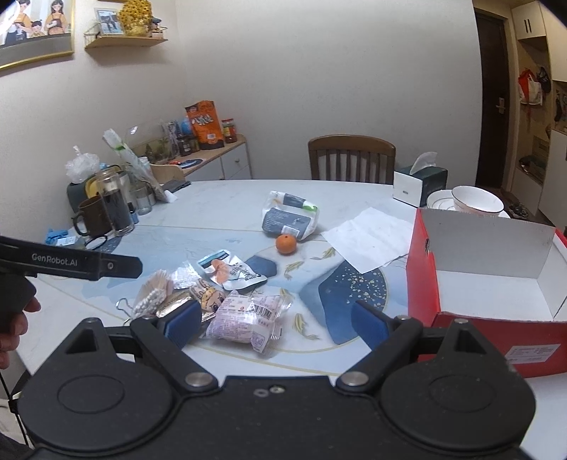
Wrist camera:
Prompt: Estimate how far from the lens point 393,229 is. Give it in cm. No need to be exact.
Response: Point 393,229 sits 50cm from the camera.

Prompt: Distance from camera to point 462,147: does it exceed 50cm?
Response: yes

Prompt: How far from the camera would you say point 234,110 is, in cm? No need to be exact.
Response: The range from the camera to point 234,110 is 134cm.

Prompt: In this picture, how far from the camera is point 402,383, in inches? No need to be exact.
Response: Relative to the camera, point 402,383 sits at a depth of 2in.

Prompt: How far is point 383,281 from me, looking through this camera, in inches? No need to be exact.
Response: From the lens, point 383,281 is about 15in away.

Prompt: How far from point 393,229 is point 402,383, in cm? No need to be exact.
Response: The straight-line distance between point 402,383 and point 393,229 is 49cm.

